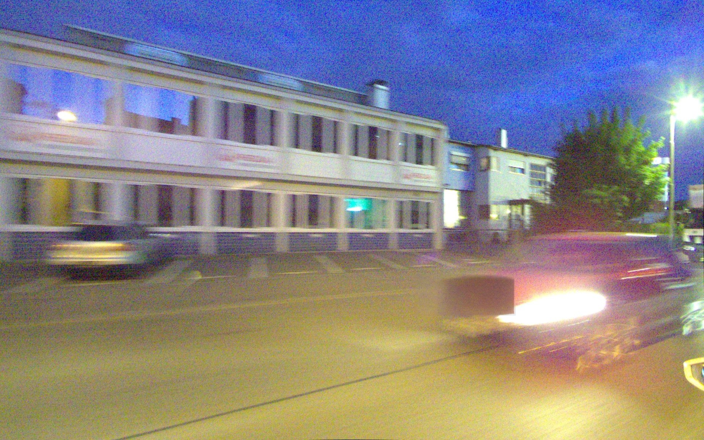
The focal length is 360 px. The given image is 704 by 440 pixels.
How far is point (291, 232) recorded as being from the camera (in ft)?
51.9

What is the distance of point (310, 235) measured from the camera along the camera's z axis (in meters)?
16.3

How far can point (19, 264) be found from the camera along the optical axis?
1044 centimetres

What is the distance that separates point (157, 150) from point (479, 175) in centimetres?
2798

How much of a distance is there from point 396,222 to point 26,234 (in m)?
14.5

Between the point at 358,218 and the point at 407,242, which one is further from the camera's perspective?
the point at 358,218

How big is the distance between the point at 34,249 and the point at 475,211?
31.1 m

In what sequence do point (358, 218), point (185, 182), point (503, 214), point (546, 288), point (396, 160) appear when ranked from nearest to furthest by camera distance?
point (546, 288) → point (185, 182) → point (396, 160) → point (358, 218) → point (503, 214)

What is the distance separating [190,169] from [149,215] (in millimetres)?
2152

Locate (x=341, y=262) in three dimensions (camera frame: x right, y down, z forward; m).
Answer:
(-0.48, 1.45, 13.68)

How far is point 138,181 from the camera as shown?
12.9m

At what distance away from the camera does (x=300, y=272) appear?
11.4 m

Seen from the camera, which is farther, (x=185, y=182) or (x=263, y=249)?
(x=263, y=249)

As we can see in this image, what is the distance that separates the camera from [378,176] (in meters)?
17.8

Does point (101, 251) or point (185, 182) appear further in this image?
point (185, 182)

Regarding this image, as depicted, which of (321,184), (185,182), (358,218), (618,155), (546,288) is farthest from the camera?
(618,155)

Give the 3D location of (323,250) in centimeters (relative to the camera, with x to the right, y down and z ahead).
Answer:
(-143, 125, 1655)

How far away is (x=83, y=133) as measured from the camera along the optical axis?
11.8 metres

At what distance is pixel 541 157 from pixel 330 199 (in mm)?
27749

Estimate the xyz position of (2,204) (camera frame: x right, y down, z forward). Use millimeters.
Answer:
(-10728, -547, 11001)

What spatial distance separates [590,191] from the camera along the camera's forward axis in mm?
21138

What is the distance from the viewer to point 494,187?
3276 cm

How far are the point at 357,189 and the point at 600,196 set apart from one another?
1420cm
